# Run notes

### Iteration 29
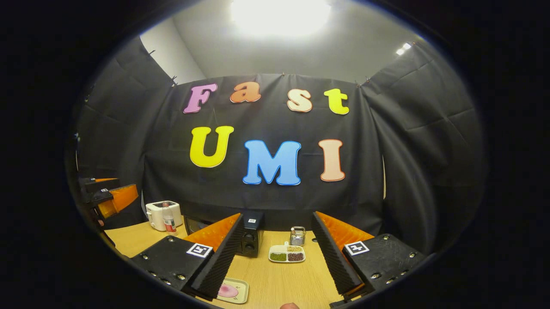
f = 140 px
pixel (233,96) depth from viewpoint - 87.4 cm
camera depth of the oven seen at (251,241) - 42.4 cm
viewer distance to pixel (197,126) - 82.1 cm

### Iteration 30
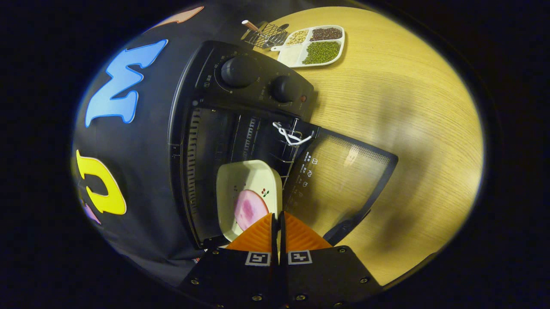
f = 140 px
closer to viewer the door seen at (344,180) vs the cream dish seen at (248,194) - the door
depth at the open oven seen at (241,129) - 25.2 cm
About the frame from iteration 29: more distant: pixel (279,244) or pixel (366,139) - pixel (366,139)
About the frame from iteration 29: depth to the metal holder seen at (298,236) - 54.9 cm
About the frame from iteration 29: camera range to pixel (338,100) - 84.9 cm
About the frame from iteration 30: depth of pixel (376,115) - 14.2 cm
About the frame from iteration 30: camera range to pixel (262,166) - 16.5 cm
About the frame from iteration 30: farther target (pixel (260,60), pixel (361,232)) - pixel (361,232)
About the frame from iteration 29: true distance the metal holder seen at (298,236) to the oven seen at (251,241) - 24.0 cm
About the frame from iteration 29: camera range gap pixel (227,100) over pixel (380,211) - 23.3 cm
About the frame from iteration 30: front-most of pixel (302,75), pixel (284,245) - pixel (284,245)
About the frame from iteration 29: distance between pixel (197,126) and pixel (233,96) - 36.3 cm
